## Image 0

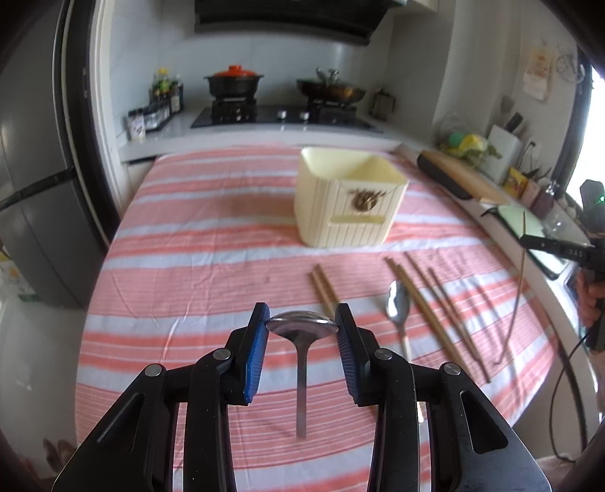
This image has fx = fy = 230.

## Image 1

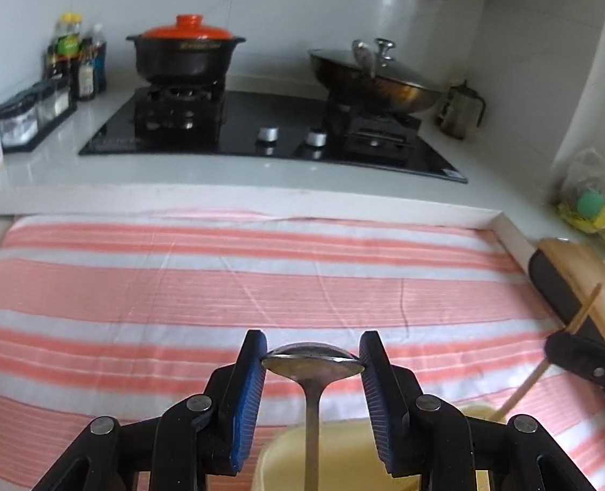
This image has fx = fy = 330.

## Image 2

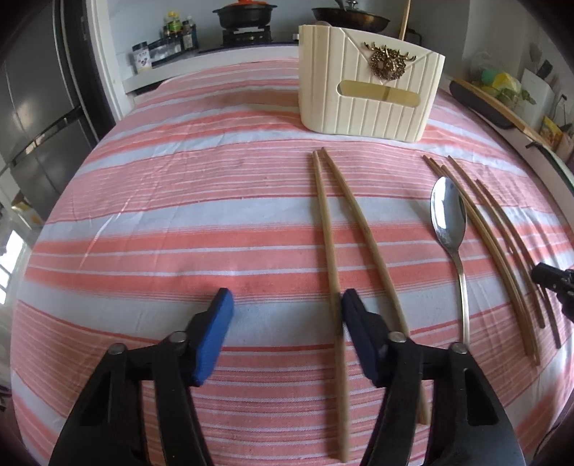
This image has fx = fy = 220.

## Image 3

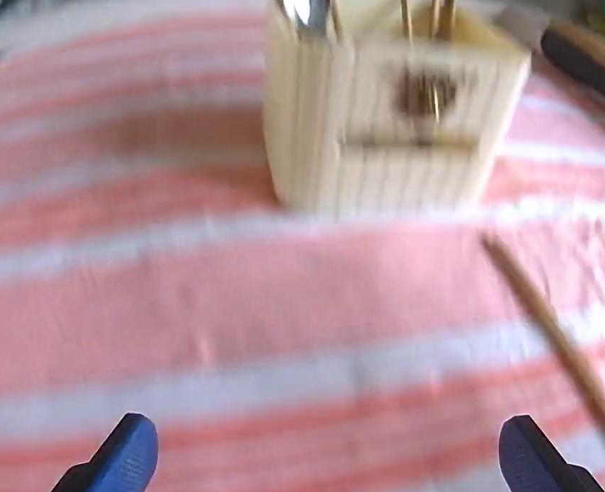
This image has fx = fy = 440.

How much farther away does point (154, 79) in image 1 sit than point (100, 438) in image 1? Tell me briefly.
Around 18.9 inches, I think.
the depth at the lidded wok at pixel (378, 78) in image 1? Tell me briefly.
Around 21.2 inches.
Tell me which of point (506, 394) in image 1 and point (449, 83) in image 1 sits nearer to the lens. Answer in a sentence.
I'd say point (506, 394) in image 1.
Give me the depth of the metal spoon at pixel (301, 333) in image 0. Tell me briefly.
Depth: 3.8 inches.
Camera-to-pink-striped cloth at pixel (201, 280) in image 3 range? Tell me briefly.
Estimated at 9.8 inches.
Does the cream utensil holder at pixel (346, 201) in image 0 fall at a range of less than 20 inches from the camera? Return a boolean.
true
